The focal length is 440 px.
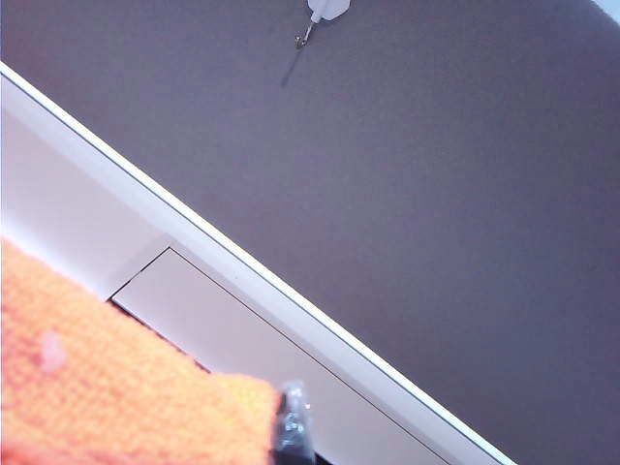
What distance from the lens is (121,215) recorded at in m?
0.406

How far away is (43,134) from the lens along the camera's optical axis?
1.361 ft

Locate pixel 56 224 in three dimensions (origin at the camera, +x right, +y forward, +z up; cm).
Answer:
(-21.2, 36.2, 0.6)

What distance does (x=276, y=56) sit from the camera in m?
0.332

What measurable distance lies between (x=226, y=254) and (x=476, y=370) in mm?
271

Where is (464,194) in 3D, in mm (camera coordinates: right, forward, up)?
(115, 341, 28)

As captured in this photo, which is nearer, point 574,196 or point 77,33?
point 574,196

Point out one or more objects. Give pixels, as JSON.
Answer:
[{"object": "cloth", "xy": [117, 397]}]

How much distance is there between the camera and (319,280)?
43.0cm

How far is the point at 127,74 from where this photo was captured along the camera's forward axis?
377 mm

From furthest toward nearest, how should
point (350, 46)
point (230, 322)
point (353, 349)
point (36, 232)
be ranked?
point (353, 349) → point (230, 322) → point (36, 232) → point (350, 46)

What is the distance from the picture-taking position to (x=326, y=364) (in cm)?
43.3

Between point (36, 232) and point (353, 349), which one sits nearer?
point (36, 232)

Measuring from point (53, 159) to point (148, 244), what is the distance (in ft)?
0.380

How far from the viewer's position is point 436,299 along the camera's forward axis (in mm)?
399

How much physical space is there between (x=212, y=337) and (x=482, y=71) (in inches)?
11.56

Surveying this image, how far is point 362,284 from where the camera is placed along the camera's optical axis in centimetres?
41.5

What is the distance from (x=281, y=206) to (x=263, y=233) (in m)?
0.038
